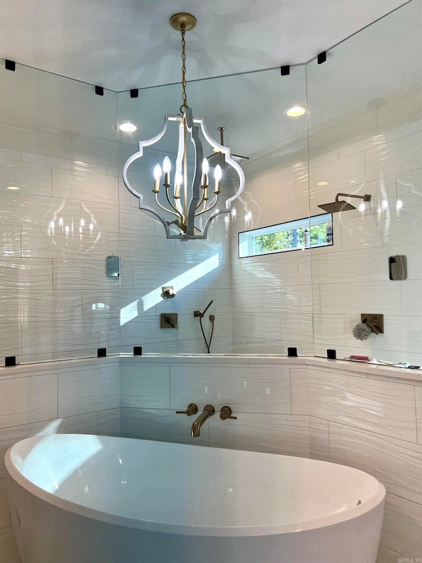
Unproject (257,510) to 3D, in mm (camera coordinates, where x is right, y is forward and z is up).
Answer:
(224, 1804, -1102)

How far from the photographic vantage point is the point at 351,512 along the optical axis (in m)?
1.26

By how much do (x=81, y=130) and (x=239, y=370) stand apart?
1807 mm

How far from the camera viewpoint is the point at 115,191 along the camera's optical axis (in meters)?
2.49

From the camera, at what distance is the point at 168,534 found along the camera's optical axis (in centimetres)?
116

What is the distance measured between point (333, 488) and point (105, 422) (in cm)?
139

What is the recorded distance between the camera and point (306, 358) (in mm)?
2115

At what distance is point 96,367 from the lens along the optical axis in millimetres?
2332

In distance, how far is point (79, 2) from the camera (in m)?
1.65

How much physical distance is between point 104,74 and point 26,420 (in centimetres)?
202

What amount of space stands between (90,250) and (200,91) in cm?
120

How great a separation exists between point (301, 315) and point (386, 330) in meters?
0.46

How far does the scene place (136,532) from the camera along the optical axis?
120 cm

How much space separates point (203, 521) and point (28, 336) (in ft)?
4.53

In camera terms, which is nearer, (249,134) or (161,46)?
(161,46)

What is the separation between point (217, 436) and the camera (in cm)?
220

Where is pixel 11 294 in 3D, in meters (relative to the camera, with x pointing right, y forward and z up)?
(-1.14, 2.13, -0.08)

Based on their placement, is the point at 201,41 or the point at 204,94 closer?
the point at 201,41

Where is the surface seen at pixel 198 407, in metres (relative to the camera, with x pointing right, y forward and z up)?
(-0.07, 2.24, -0.75)

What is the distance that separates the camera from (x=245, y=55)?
204 cm

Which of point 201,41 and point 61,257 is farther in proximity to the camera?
point 61,257
